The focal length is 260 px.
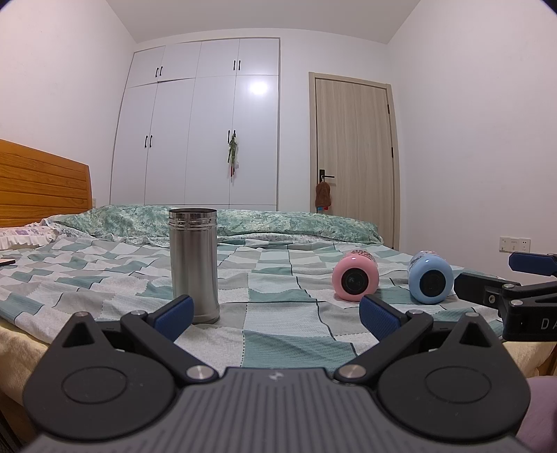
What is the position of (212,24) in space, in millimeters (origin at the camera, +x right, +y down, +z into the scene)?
(-736, -2273, 2122)

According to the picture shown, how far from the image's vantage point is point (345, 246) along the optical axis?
3.541 feet

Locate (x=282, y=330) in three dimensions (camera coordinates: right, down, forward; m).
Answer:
(0.003, 0.116, 0.292)

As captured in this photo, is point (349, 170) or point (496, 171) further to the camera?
point (349, 170)

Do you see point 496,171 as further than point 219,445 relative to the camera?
Yes

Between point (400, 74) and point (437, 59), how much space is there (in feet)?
2.298

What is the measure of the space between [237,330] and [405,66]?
2.847 m

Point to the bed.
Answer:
(279, 335)

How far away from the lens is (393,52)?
2211mm

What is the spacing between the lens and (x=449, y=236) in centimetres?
167.0

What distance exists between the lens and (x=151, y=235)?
1.116 meters

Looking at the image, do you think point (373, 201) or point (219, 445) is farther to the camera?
point (373, 201)

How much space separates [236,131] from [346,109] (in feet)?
3.613

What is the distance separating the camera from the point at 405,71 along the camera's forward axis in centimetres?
205.2

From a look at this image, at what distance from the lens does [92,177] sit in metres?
1.902

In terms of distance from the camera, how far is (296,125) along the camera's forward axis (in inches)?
91.25

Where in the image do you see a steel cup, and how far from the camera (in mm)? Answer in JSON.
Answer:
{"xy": [193, 265], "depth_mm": 298}

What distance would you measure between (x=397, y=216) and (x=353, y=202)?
0.489 meters

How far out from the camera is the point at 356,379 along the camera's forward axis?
2.25 inches
